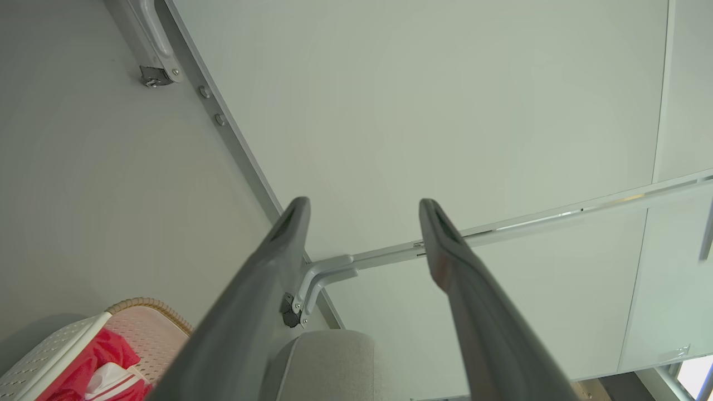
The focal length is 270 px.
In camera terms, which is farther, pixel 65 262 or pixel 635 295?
pixel 635 295

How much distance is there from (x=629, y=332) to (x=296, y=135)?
160.4cm

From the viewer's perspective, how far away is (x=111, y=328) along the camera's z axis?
388mm

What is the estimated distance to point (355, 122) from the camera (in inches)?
30.32

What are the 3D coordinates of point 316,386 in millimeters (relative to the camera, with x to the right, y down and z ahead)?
(-91, 437, 597)

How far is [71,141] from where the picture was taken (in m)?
0.444

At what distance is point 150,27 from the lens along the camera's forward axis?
55.9 cm

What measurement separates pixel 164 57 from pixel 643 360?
2192 millimetres

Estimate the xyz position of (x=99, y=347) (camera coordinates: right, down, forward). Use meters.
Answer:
(-0.362, 0.220, 0.358)

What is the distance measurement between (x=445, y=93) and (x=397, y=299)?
78.7 cm

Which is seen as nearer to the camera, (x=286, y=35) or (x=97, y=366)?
(x=97, y=366)

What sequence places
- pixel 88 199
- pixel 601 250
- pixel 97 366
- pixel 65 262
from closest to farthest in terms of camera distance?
pixel 97 366 < pixel 65 262 < pixel 88 199 < pixel 601 250

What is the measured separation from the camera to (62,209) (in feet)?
1.346

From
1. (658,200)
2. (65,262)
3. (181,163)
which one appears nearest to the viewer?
(65,262)

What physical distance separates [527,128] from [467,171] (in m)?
0.195

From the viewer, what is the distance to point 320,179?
2.822 ft

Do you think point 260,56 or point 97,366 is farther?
point 260,56

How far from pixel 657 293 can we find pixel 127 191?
1755 millimetres

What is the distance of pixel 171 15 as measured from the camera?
2.216 ft

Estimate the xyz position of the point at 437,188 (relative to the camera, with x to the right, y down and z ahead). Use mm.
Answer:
(252, -10, 853)

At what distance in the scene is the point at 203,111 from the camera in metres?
0.789

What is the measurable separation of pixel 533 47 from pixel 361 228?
27.57 inches

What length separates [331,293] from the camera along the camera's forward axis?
1.094 meters
